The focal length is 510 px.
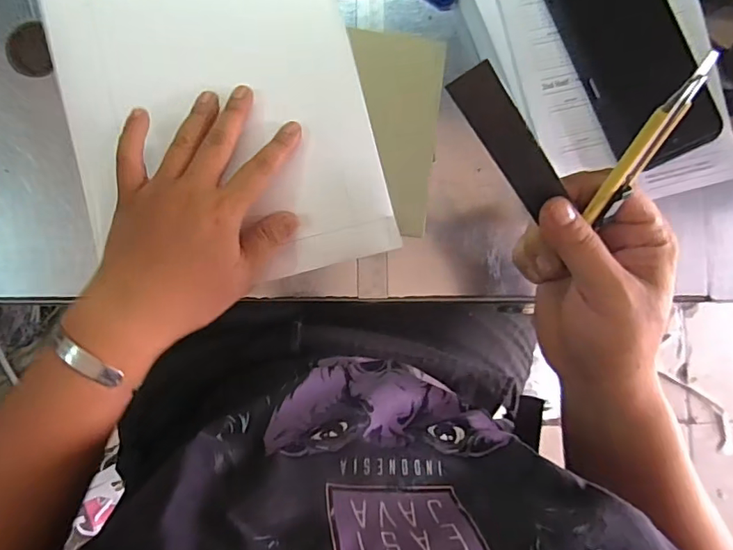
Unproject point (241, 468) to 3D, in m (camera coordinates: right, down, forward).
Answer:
(-0.067, 0.102, 0.267)

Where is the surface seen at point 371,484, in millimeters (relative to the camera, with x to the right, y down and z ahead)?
(0, 110, 275)

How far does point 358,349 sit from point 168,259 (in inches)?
8.93

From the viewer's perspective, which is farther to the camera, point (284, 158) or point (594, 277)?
point (284, 158)

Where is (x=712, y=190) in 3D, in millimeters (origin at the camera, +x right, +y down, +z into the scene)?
(264, -67, 425)

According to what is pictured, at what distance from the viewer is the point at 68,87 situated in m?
0.34

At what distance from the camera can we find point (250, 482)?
10.07 inches

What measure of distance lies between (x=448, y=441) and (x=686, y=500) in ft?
0.51

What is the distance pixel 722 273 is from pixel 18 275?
21.14 inches

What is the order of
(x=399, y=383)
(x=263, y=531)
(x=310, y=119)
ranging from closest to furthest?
1. (x=263, y=531)
2. (x=399, y=383)
3. (x=310, y=119)

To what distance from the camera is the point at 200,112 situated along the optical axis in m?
0.35

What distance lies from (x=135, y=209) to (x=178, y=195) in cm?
3.0

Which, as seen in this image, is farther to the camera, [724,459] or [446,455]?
[724,459]

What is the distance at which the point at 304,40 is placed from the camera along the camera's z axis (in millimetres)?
376

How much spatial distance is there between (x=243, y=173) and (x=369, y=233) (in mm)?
105

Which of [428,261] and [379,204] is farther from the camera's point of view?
[428,261]

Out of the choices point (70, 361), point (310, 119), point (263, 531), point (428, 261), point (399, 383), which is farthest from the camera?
point (428, 261)

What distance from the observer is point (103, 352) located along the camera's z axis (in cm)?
28.3

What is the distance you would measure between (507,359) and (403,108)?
0.944 ft

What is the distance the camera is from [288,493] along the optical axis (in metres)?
0.25

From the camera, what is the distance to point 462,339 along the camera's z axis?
0.54 metres

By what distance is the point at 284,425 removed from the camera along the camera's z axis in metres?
0.31

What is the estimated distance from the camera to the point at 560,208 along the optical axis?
0.30 m
